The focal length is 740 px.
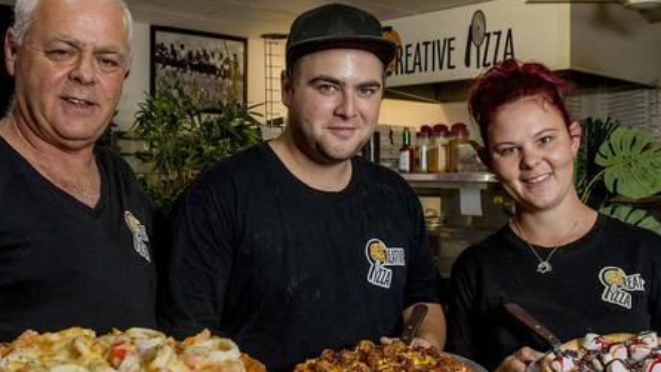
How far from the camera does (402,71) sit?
6661 millimetres

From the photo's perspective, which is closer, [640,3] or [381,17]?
[640,3]

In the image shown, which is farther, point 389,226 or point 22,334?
point 389,226

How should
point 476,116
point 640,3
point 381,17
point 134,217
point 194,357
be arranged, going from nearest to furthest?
1. point 194,357
2. point 134,217
3. point 476,116
4. point 640,3
5. point 381,17

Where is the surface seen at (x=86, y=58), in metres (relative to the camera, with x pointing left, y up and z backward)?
(0.50, 0.26, -1.49)

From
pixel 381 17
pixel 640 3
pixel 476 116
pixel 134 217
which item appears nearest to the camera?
pixel 134 217

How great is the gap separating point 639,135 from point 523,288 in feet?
6.41

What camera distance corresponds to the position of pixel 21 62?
1.52m

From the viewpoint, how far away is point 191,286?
158 centimetres

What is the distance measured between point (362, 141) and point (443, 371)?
54 cm

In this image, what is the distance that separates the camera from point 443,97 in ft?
22.9

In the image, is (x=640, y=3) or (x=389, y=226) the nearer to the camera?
(x=389, y=226)

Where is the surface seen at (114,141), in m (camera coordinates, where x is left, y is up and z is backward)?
(1.91, 0.40, -6.46)

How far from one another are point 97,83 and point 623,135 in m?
2.59

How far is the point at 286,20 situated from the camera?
7.10 metres

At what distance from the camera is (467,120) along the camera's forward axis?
7.78 metres

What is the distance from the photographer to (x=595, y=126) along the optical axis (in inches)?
140

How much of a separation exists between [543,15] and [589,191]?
2582mm

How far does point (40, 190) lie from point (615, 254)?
1288 millimetres

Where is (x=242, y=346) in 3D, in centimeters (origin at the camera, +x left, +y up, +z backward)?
(20, -36, -164)

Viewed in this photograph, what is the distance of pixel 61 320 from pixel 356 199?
0.74m

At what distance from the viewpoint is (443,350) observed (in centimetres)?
187

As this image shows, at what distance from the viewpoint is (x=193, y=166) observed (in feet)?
16.7
